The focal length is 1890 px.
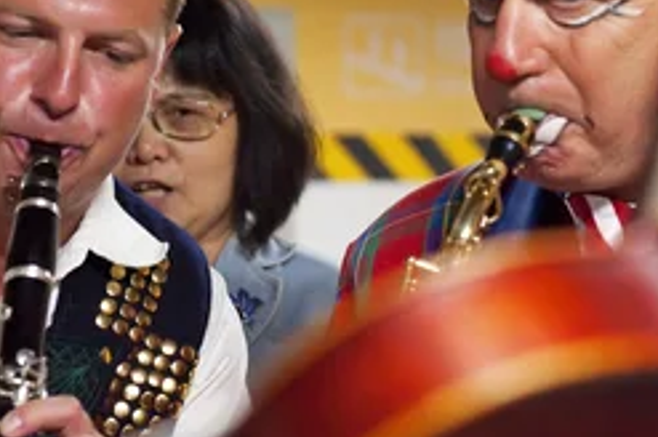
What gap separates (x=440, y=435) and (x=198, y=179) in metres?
2.78

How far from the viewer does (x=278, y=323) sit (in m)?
3.30

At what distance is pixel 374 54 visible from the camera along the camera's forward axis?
30.9 feet

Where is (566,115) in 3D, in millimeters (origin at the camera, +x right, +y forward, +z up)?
(235, 1868, 102)

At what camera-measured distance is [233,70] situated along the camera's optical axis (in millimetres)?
3310

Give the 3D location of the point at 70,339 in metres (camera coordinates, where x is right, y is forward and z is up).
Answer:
(-0.30, 2.26, -0.14)

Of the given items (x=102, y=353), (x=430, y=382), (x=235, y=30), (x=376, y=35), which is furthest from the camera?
(x=376, y=35)

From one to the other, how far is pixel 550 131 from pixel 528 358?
133 centimetres

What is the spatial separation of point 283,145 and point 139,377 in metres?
1.15

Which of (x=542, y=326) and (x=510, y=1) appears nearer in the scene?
(x=542, y=326)

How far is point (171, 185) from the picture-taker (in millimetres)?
3291

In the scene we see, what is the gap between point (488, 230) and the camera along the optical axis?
80.1 inches

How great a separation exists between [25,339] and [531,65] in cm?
58

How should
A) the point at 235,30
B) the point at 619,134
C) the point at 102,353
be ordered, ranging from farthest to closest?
the point at 235,30, the point at 102,353, the point at 619,134

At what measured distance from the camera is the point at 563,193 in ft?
6.66

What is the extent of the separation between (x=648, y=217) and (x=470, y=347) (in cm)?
14

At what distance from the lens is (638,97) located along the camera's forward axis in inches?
73.0

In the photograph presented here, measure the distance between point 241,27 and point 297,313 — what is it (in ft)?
1.67

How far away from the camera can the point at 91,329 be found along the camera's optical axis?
7.46ft

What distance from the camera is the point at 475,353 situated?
0.55m

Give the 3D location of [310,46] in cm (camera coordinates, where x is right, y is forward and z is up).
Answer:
(-9, 951, 86)

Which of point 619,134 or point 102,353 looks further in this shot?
point 102,353

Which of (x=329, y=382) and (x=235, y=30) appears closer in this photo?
(x=329, y=382)
